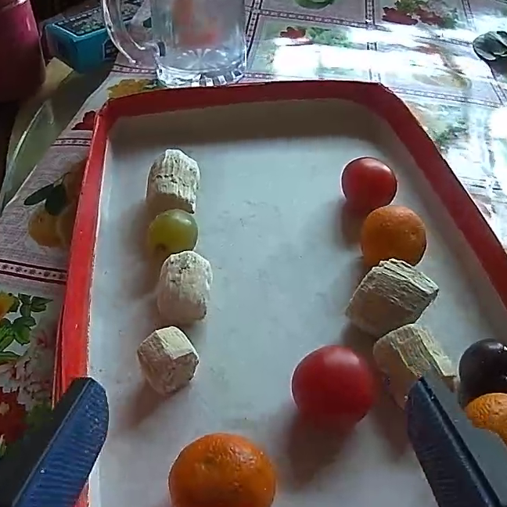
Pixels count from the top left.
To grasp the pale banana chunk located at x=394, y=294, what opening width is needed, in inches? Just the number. 1.2
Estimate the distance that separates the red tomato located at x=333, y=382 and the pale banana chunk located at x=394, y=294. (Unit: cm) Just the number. 5.0
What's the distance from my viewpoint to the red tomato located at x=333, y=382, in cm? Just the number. 17.4
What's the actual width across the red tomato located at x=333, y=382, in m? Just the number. 0.033
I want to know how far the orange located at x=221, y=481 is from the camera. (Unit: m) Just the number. 0.143
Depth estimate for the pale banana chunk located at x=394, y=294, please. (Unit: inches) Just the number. 7.8
